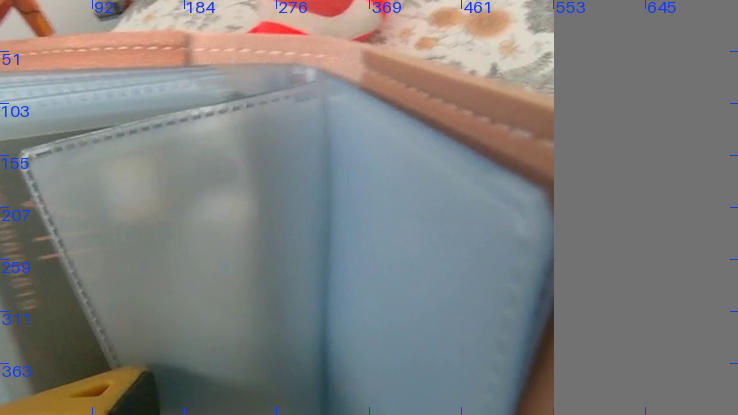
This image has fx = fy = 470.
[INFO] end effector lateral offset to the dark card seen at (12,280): Left by 4.6 cm
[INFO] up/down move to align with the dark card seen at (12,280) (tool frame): Up by 2.9 cm
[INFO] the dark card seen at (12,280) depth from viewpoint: 7.7 cm
